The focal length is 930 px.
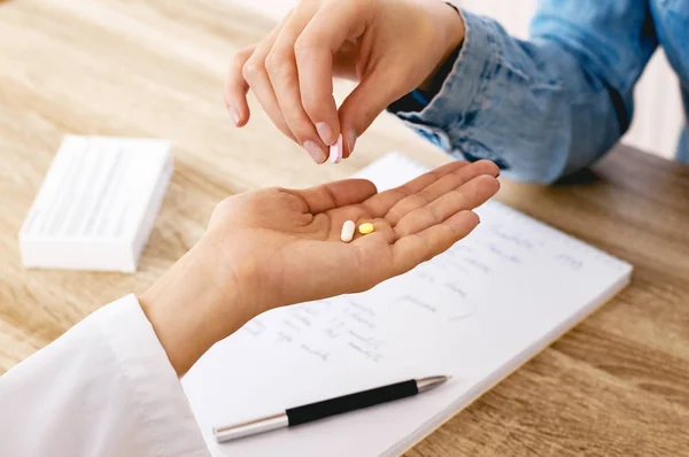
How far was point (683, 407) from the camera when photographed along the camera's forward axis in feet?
2.42

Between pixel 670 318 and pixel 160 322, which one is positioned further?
pixel 670 318

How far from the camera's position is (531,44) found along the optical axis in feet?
3.33

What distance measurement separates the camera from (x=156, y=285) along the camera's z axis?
69 centimetres

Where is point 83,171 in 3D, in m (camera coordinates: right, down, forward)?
(-0.27, -0.06, 0.97)

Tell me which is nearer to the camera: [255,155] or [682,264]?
[682,264]

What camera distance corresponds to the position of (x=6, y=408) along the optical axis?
636 mm

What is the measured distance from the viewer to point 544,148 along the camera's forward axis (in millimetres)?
1004

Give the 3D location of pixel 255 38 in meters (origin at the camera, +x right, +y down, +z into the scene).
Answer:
(-0.12, -0.26, 1.28)

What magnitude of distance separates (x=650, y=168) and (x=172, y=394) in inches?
24.6

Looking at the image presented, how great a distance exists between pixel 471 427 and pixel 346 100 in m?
0.29

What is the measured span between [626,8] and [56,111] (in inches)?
26.7

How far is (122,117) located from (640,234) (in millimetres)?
611

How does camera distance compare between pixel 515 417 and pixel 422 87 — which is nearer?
pixel 515 417

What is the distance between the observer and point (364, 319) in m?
0.82

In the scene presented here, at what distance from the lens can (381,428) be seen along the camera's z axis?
708 mm

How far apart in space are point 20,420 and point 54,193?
350 millimetres

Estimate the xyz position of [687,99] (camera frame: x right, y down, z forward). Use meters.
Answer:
(0.42, -0.16, 1.15)

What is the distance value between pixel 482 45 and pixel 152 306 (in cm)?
44

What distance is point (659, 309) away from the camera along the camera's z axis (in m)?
0.83

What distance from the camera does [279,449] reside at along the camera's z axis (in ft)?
2.26

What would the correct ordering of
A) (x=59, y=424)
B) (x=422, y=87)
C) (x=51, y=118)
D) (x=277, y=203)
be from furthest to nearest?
(x=51, y=118) > (x=422, y=87) > (x=277, y=203) > (x=59, y=424)

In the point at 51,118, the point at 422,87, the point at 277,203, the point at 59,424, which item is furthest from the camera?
the point at 51,118
